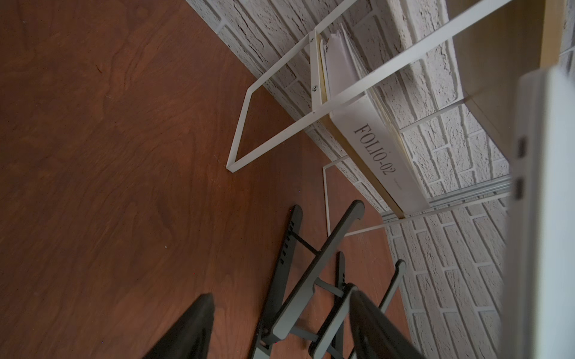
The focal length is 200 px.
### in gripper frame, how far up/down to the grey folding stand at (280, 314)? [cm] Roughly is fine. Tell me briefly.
Go 15 centimeters down.

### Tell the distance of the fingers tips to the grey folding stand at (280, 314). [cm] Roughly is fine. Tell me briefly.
It's 18 centimeters.

